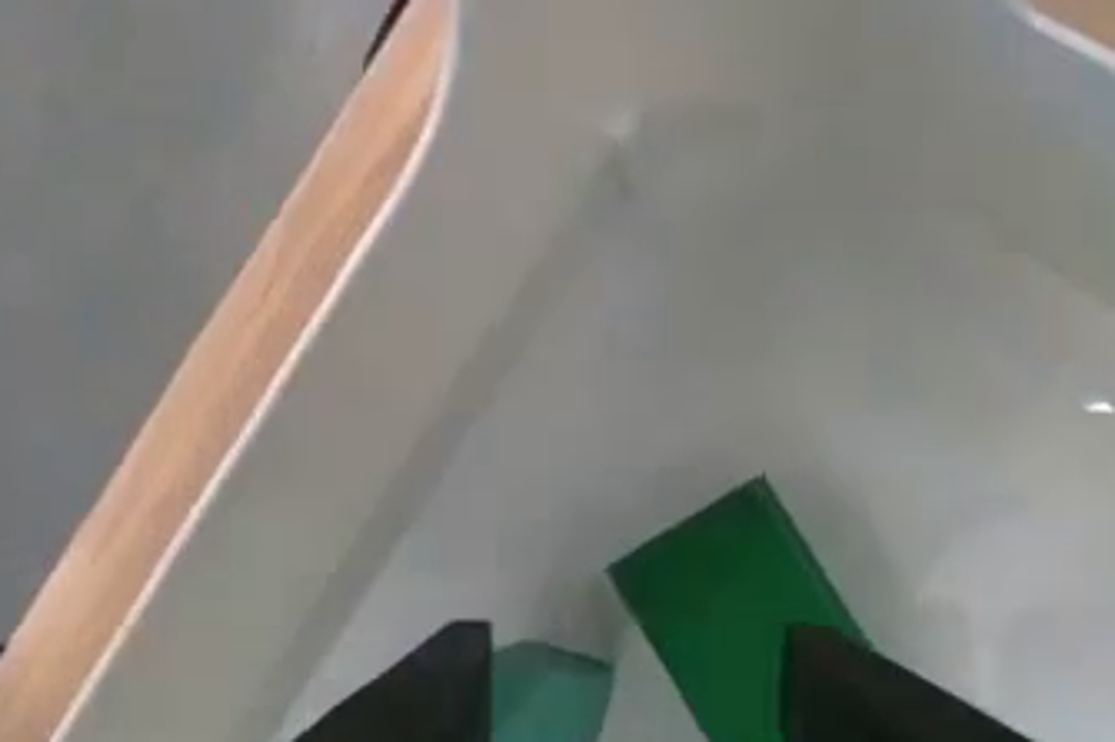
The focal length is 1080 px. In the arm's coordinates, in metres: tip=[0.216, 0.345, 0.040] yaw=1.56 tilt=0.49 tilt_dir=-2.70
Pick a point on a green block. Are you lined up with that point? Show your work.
Green block: pixel (750, 663)
Where the gripper would land: (690, 656)
Gap right in the image ≈ 0.007 m
Gap up in the image ≈ -0.001 m
Image right, in the arm's axes = (cos(yaw), sin(yaw)) = (cos(1.56), sin(1.56)) = (0.011, 1.000)
Image up, in the arm's axes = (-sin(yaw), cos(yaw)) = (-1.000, 0.011)
Move = gap right × image right + gap up × image up = 0.007 × (0.011, 1.000) + (-0.001) × (-1.000, 0.011) = (0.001, 0.007) m
New position = tip + move = (0.216, 0.345) + (0.001, 0.007) = (0.217, 0.352) m
Distance to move = √(0.001² + 0.007²) = 0.007 m
Lined up (within 0.02 m)? 0.007 < 0.02, so yes
